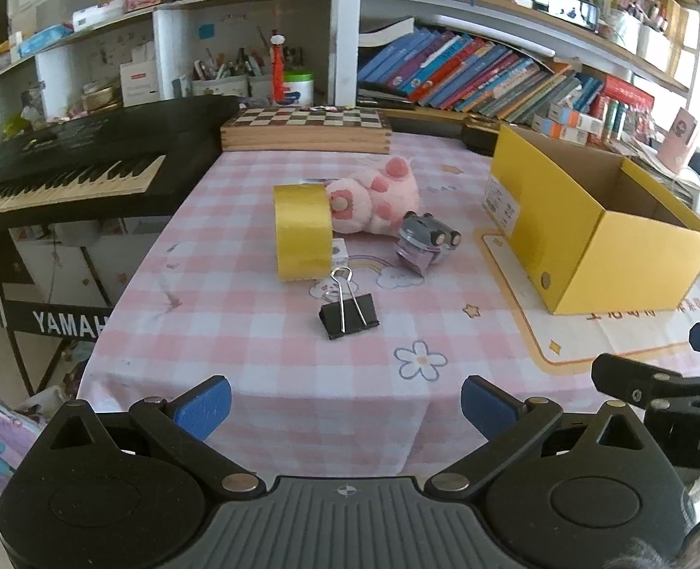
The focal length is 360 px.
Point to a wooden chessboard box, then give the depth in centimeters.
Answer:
(305, 128), 54.6 centimeters

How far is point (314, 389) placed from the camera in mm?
239

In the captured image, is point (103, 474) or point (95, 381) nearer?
point (103, 474)

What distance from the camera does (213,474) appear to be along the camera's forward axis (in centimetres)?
6.0

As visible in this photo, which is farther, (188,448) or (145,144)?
(145,144)

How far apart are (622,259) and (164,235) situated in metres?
0.484

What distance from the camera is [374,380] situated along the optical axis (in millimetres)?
247

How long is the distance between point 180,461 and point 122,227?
1.055 metres

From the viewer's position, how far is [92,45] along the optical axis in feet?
2.283

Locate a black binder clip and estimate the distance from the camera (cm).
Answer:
[348, 310], 27.8 cm

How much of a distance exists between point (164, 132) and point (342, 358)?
1.796 ft

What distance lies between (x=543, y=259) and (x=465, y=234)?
0.340 feet

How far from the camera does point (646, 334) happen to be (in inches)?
11.49

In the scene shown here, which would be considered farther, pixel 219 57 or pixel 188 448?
pixel 219 57

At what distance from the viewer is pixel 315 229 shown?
0.883 ft

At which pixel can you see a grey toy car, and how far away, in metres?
(424, 243), 0.308 metres

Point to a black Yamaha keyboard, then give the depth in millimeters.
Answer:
[65, 166], 501 millimeters

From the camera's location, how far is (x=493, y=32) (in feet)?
1.914

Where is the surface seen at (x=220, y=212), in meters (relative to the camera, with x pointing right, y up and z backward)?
(-0.156, 0.088, -0.410)

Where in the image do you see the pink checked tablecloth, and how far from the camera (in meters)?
(243,320), 0.282 meters

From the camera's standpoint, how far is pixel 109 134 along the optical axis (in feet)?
1.815

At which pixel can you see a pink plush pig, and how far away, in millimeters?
(374, 199), 345 millimeters

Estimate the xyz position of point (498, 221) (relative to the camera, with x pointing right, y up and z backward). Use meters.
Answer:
(0.188, 0.080, -0.422)
